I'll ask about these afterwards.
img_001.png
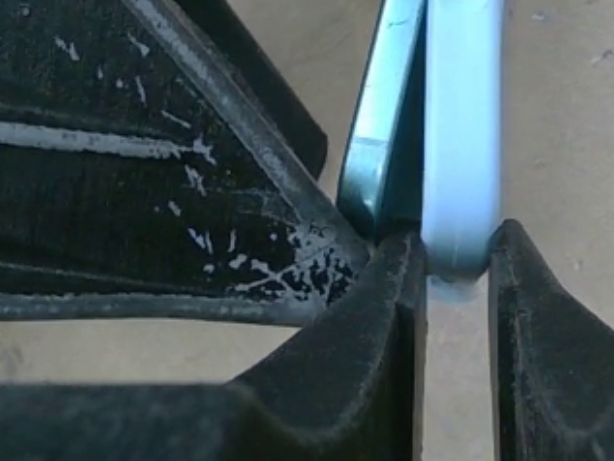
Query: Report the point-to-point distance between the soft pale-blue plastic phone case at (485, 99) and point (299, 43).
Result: about 12.9 centimetres
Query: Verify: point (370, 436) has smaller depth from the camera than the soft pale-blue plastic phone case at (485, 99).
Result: yes
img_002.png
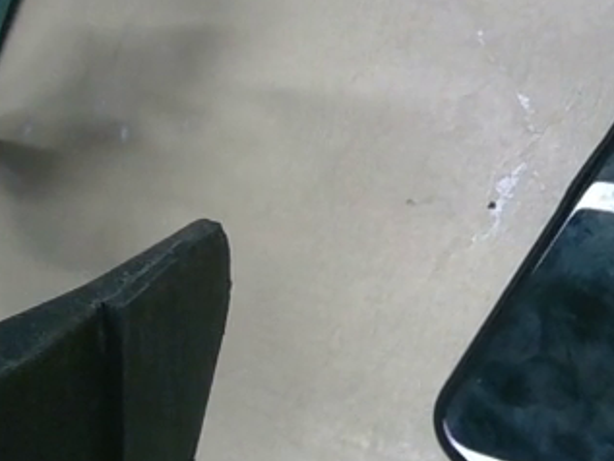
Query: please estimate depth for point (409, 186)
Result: about 28.2 centimetres
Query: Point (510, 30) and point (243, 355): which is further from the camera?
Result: point (243, 355)
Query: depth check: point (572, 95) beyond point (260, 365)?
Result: no
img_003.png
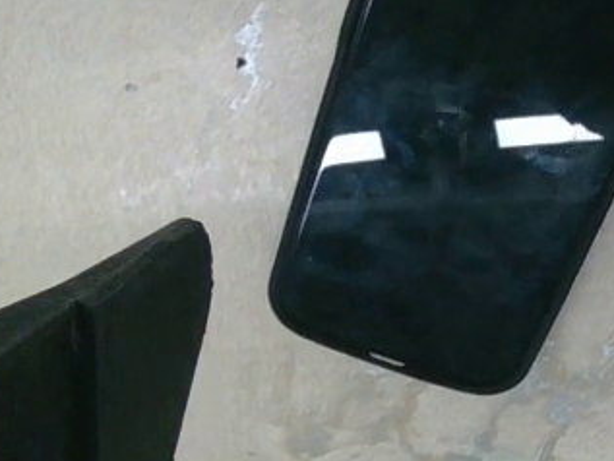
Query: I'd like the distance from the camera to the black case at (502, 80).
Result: about 19.0 centimetres
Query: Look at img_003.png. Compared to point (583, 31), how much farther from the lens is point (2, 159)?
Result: about 7.0 centimetres
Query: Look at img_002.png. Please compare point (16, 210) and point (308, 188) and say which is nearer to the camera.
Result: point (308, 188)
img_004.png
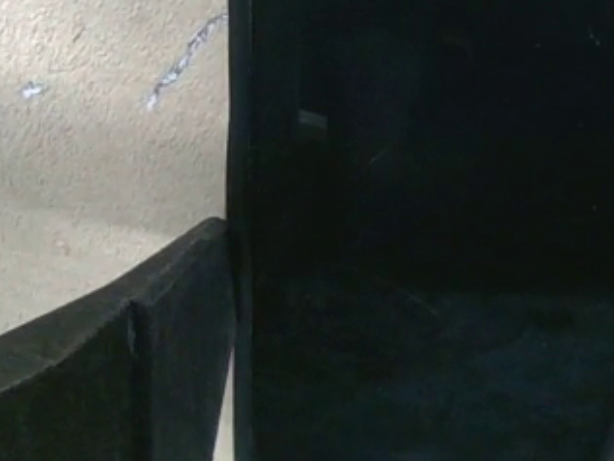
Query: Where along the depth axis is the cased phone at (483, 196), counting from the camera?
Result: about 13.4 centimetres
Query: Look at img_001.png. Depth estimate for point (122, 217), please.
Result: about 12.0 centimetres
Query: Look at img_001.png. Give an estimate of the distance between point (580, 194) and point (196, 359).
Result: about 12.3 centimetres
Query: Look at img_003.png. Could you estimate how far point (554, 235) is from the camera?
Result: about 20.6 centimetres
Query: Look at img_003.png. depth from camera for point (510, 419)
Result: about 25.3 centimetres
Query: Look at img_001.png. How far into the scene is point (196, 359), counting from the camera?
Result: about 25.8 centimetres
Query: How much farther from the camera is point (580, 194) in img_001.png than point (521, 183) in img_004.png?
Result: 6.5 centimetres
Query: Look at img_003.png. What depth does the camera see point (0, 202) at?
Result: about 25.6 centimetres
